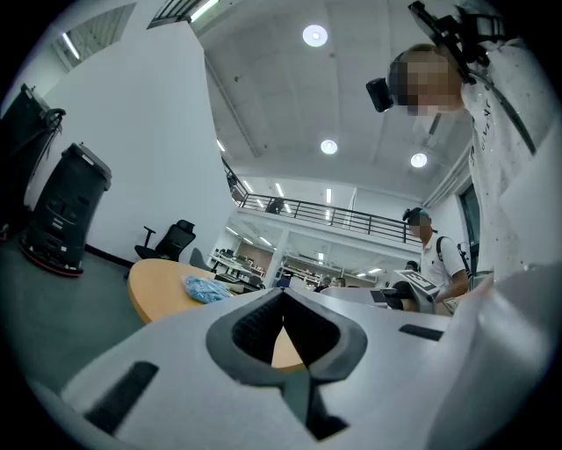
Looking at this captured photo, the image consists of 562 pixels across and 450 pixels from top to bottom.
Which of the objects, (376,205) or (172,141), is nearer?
(172,141)

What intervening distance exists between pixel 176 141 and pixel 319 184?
4.822m

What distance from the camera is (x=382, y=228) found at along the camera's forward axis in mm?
3995

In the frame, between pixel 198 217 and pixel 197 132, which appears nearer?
pixel 197 132

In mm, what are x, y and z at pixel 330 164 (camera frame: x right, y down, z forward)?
(1863, -2305, 4740)

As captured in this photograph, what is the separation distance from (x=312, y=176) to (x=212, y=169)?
12.268ft

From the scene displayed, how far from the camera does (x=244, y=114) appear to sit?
396.2cm

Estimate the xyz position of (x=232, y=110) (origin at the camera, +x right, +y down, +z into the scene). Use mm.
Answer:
(-1830, -4145, 3780)

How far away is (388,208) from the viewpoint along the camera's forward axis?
4229 millimetres

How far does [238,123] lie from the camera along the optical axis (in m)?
4.246

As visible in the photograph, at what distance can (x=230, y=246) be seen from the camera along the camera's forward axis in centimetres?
609.3

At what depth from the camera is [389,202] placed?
4265 mm

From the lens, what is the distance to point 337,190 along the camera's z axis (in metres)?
5.059

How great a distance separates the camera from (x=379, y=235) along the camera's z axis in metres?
3.979

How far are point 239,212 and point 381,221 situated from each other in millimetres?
5423

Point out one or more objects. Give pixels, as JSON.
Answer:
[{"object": "person", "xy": [431, 256]}]

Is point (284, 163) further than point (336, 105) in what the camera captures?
Yes

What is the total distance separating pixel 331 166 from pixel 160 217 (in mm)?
5339
